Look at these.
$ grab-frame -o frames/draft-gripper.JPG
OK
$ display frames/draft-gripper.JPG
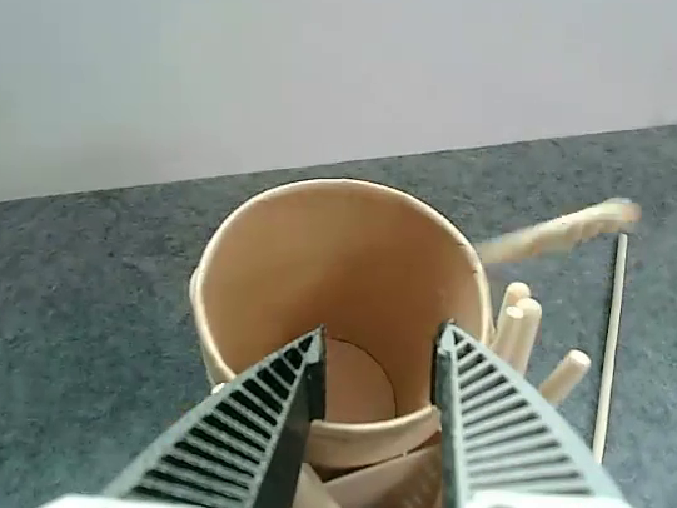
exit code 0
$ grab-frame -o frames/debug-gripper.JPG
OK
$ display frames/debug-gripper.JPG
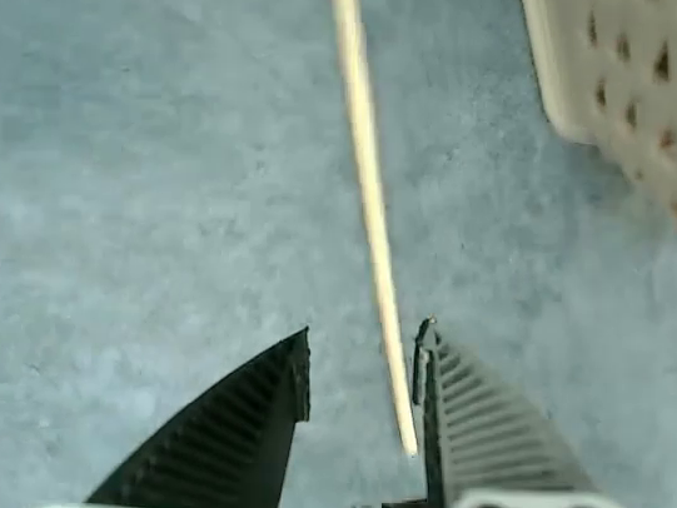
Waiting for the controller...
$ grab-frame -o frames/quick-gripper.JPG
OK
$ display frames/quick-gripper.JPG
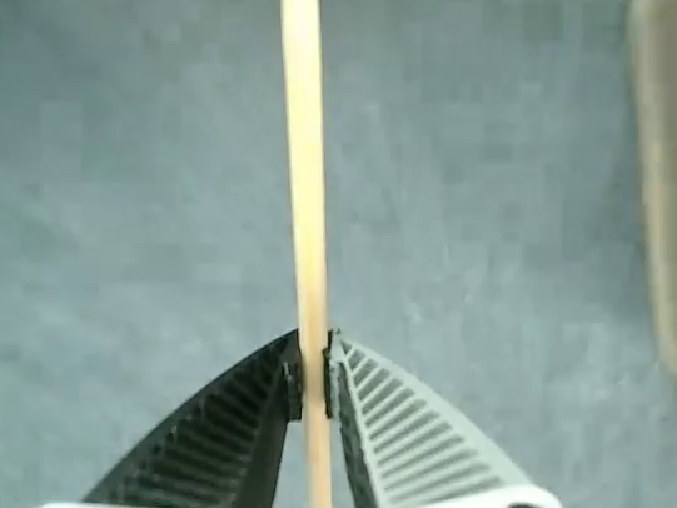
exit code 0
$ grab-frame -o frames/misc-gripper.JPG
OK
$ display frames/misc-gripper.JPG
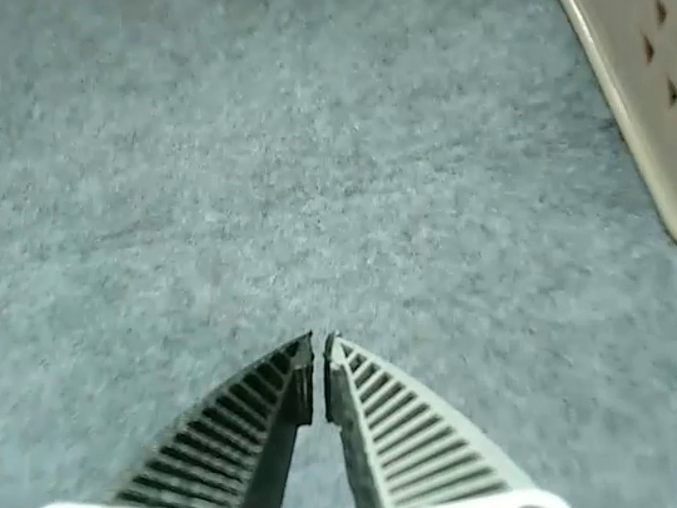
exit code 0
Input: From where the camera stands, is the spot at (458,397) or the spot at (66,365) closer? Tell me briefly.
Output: The spot at (458,397).
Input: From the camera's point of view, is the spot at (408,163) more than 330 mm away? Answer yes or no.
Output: No.
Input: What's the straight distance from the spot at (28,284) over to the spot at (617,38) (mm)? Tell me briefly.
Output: roughly 248 mm
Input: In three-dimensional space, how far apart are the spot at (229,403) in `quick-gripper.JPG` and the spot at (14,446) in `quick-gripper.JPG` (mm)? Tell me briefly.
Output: ~211 mm
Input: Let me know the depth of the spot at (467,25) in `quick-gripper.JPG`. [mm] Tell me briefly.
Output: Roughly 199 mm.
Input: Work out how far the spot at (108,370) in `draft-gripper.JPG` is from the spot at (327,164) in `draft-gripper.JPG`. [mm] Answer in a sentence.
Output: The distance is about 228 mm.
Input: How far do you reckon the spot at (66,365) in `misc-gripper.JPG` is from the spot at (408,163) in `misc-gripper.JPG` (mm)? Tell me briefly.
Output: Approximately 154 mm.
